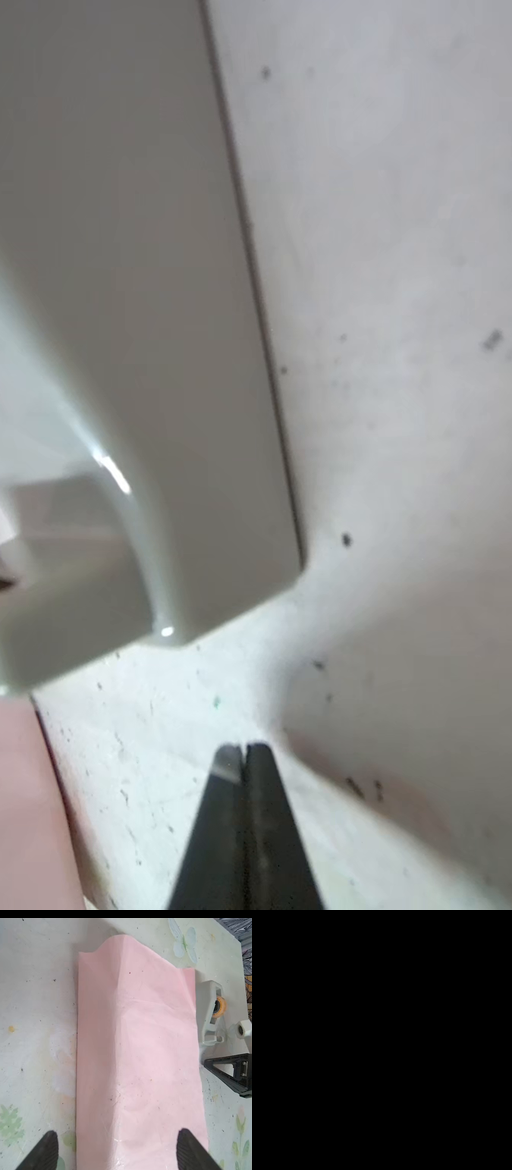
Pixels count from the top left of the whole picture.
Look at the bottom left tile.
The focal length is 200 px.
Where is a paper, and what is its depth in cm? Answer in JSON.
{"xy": [136, 1057], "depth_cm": 19.0}
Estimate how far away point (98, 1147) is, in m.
0.176
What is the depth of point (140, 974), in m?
0.202
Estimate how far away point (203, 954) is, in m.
0.472
